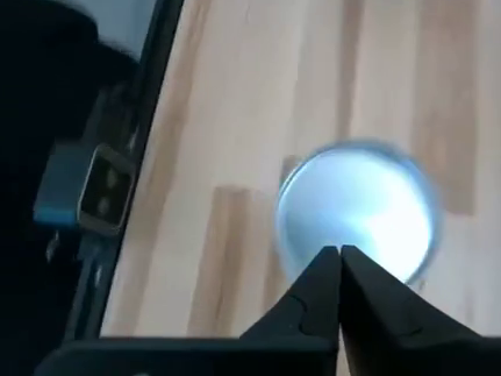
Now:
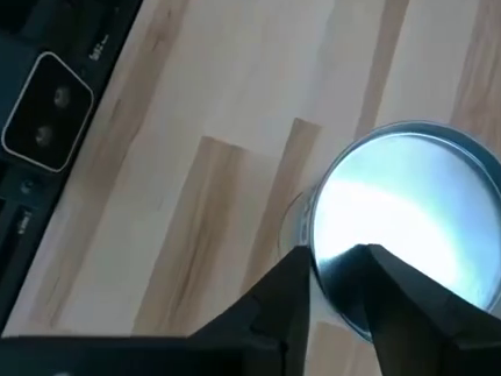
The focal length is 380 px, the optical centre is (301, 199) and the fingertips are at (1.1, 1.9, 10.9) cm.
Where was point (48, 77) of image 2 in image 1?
[102, 163]
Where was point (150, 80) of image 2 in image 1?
[172, 152]
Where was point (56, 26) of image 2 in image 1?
[103, 128]
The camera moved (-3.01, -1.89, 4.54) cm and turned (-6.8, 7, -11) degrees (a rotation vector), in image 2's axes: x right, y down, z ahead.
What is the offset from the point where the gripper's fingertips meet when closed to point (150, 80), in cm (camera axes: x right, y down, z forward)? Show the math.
In image 1: (172, 152)
Lens distortion: small
Without the rotation = (172, 152) rotated by (6.8, -7, 11) degrees = (131, 71)
Parallax in x = 131 - 150 = -19 px
Pixels from centre = 131 - 301 = -170 px
Depth = (focal length * move right - pixels from centre * move ahead) / parallax = (380 * (-3.01) - (-170) * 4.54) / (-19) = (-1143.8 - (-771.8)) / (-19) = -372 / (-19) = 19.6 cm
Right of the camera = (x - centre x) * depth / focal length = (150 - 301) * 19.6 / 380 = -7.8 cm
Down from the camera = (y - centre y) * depth / focal length = (80 - 199) * 19.6 / 380 = -6.1 cm
From the fingertips = (right, down, depth) - fingertips = (-7.8, -6.1, 19.6) - (1.1, 1.9, 10.9) = (-8.9, -8.0, 8.7) cm
Between the fingers? no
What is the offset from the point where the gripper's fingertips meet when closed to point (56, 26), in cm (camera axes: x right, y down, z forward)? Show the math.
In image 1: (103, 128)
Lens distortion: small
Without the rotation = (103, 128) rotated by (6.8, -7, 11) degrees = (55, 27)
Parallax in x = 55 - 56 = -1 px, too small to triangulate
Estimated depth ≈ 15.9 cm
Right of the camera ≈ -10.4 cm
Down from the camera ≈ -7.4 cm
From the fingertips = (right, down, depth) - fingertips = (-10.4, -7.4, 15.9) - (1.1, 1.9, 10.9) = (-11.5, -9.3, 5.0) cm
Between the fingers? no
